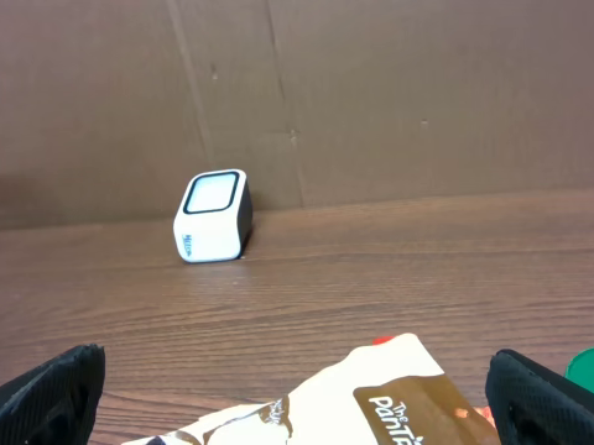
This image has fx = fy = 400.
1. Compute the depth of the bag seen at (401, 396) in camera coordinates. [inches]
I'd estimate 9 in.
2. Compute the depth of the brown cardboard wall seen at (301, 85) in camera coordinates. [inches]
I'd estimate 23 in.
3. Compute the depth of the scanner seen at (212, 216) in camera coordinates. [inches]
I'd estimate 20 in.
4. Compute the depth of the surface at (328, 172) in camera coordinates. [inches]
I'd estimate 25 in.
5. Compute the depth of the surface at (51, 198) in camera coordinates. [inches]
I'd estimate 30 in.
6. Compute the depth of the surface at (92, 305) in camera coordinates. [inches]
I'd estimate 19 in.
